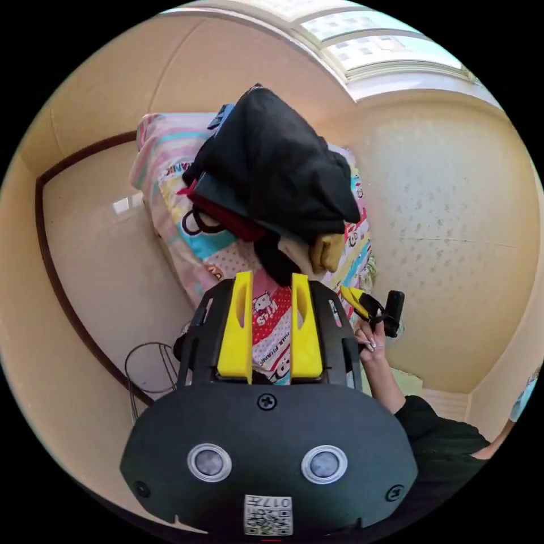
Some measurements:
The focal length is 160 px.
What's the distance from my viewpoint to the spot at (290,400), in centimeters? Approximately 4.6 centimeters.
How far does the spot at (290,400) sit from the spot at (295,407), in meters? About 0.003 meters, straight-line.
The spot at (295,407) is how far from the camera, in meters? Somewhere near 0.044 meters.
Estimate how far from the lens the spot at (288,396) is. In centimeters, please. Approximately 4.8 centimeters.
